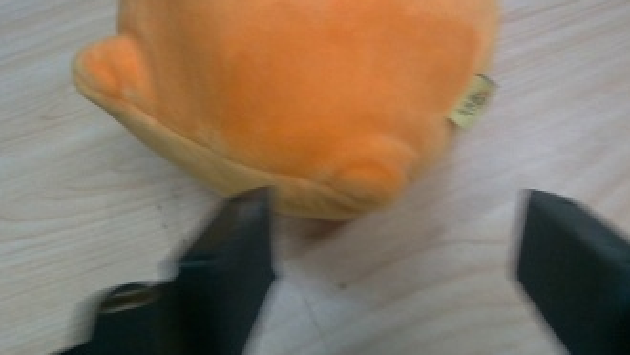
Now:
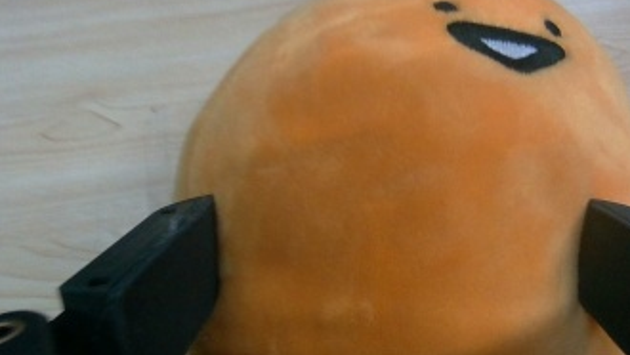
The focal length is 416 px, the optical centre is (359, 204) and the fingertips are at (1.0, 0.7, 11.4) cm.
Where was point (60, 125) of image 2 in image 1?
[55, 106]
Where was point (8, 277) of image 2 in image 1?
[37, 221]
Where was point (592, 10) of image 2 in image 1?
out of view
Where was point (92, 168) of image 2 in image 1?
[88, 130]
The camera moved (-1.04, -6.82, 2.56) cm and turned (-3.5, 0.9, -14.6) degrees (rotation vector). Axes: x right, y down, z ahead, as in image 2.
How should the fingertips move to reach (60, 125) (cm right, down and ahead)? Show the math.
In image 1: (55, 106)
Lens distortion: small
With the camera's turn undone = (55, 106) rotated by (3.5, -0.9, 14.6) degrees = (77, 0)
Shift in y = 0 - 125 = -125 px
Pixels from centre = 0 - 204 = -204 px
Depth = (focal length * move down - pixels from centre * move ahead) / shift = (416 * (-6.82) - (-204) * 2.56) / (-125) = (-2837.12 - (-522.24)) / (-125) = -2314.88 / (-125) = 18.5 cm
Right of the camera = (x - centre x) * depth / focal length = (60 - 359) * 18.5 / 416 = -13.3 cm
Down from the camera = (y - centre y) * depth / focal length = (125 - 204) * 18.5 / 416 = -3.5 cm
From the fingertips = (right, down, depth) - fingertips = (-13.3, -3.5, 18.5) - (1.0, 0.7, 11.4) = (-14.3, -4.2, 7.1) cm
Between the fingers? no
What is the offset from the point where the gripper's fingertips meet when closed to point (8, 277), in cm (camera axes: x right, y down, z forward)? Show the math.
In image 1: (37, 221)
Lens distortion: small
With the camera's turn undone = (37, 221) rotated by (3.5, -0.9, 14.6) degrees = (34, 112)
Shift in y = 112 - 277 = -165 px
Pixels from centre = 112 - 204 = -92 px
Depth = (focal length * move down - pixels from centre * move ahead) / shift = (416 * (-6.82) - (-92) * 2.56) / (-165) = (-2837.12 - (-235.52)) / (-165) = -2601.6 / (-165) = 15.8 cm
Right of the camera ≈ -13.5 cm
Down from the camera ≈ 2.8 cm
From the fingertips = (right, down, depth) - fingertips = (-13.5, 2.8, 15.8) - (1.0, 0.7, 11.4) = (-14.5, 2.1, 4.4) cm
Between the fingers? no
